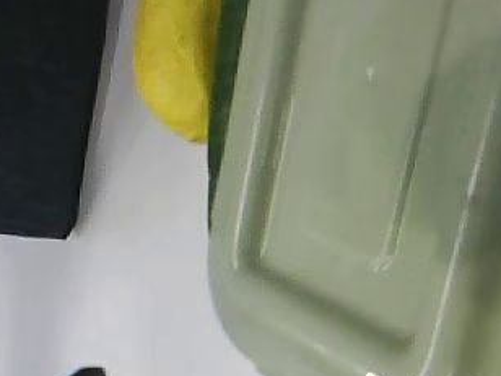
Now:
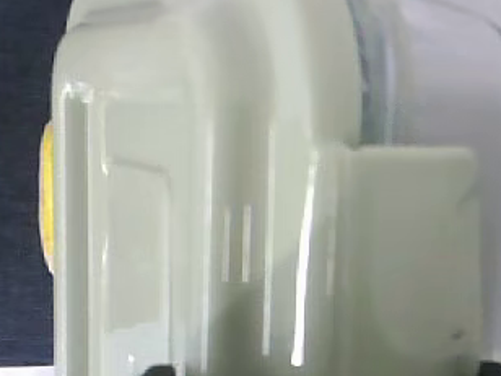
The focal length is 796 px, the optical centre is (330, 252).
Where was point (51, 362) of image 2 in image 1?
[49, 235]
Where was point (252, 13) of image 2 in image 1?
out of view
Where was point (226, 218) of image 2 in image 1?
out of view
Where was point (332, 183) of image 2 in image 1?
out of view
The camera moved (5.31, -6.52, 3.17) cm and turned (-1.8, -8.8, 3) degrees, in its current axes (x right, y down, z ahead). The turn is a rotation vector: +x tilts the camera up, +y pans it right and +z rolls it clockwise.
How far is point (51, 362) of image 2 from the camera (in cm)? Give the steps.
Match in image 1: (49, 235)
Lens distortion: small
Corrected for the turn = (49, 235) rotated by (1.8, 8.8, -3) degrees = (179, 222)
Shift in y = 222 - 362 = -140 px
Pixels from centre = 222 - 252 = -30 px
Depth = (focal length × move down - pixels from centre × move ahead) / shift = (796 × (-6.52) - (-30) × 3.17) / (-140) = (-5189.92 - (-95.1)) / (-140) = -5094.82 / (-140) = 36.4 cm
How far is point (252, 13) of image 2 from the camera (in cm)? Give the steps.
Match in image 1: out of view, so can't triangulate
Depth ≈ 9.1 cm
